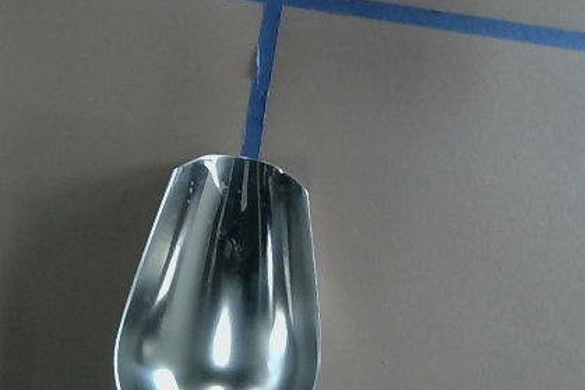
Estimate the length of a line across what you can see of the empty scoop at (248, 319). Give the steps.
Real size ≈ 9.7 cm
Endpoints: (132, 286), (320, 340)
Size in pixels = √((320 - 132)² + (340 - 286)²) = 196 px
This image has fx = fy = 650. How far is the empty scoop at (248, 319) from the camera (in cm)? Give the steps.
Distance from the camera = focal length · real size / size in pixels = 650 · 9.7 / 196 = 32.2 cm
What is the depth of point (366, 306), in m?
0.347
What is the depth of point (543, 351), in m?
0.345
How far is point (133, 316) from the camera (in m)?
0.313
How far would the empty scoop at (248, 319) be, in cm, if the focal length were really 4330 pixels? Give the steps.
Distance from the camera = focal length · real size / size in pixels = 4330 · 9.7 / 196 = 214.3 cm
